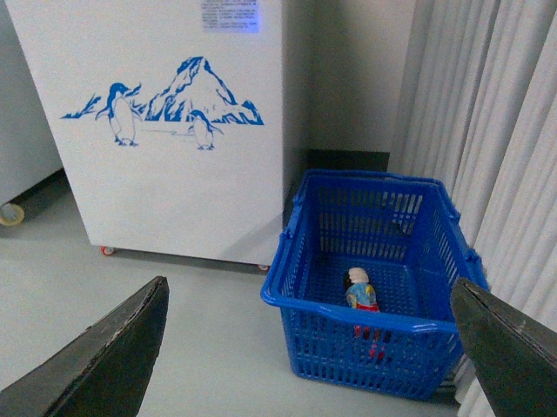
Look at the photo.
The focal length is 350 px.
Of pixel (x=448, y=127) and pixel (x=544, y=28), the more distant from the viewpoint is pixel (x=448, y=127).
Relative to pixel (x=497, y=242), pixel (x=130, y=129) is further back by 19 centimeters.
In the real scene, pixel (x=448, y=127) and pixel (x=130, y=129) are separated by 66 centimeters, point to point.
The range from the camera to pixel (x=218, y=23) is 58 centimeters.
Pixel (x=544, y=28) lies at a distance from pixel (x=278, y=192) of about 48 centimeters.
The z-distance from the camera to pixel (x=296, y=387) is 65 centimeters.
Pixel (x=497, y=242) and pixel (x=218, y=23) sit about 56 centimeters from each other.
